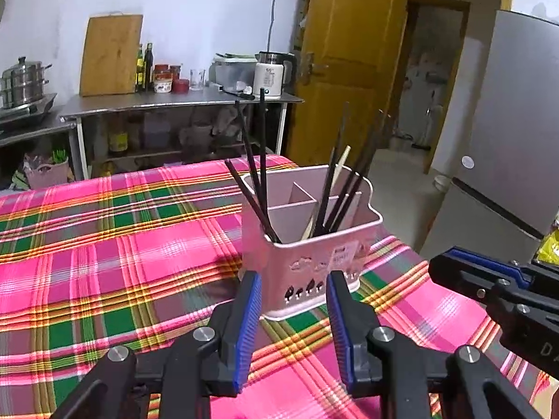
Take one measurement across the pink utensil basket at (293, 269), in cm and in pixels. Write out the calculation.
Actual size ≈ 17.3 cm
Edge pixels: (302, 167), (318, 305)
Size in the image = sqrt((318 - 302)^2 + (305 - 167)^2) = 139 px
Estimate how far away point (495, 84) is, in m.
0.84
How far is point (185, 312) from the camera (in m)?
0.30
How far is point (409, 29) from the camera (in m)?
2.85
